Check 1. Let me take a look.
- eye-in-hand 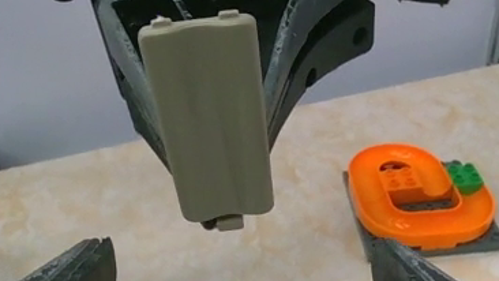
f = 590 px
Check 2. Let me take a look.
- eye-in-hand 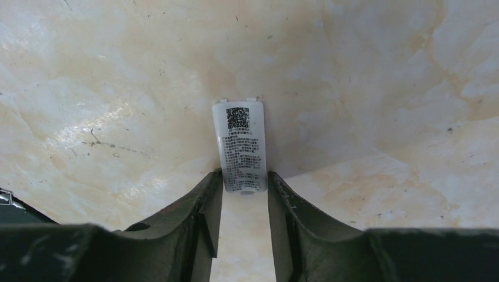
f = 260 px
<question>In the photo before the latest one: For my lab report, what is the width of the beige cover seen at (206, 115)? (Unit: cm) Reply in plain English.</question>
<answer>Roughly 2.7 centimetres.</answer>
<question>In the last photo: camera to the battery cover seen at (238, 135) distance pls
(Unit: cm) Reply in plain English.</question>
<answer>About 12.9 centimetres from the camera.</answer>
